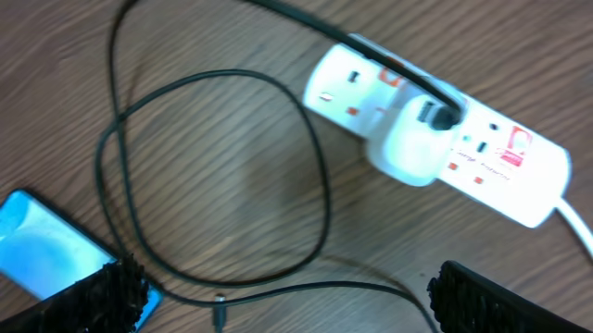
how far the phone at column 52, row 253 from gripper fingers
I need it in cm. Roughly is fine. ~27 centimeters
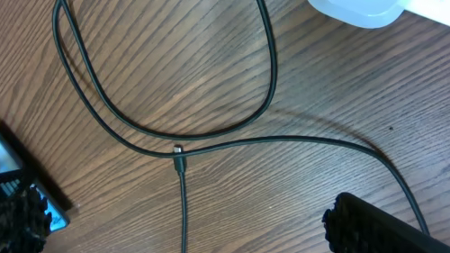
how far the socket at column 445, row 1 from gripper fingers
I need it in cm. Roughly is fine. ~18 centimeters
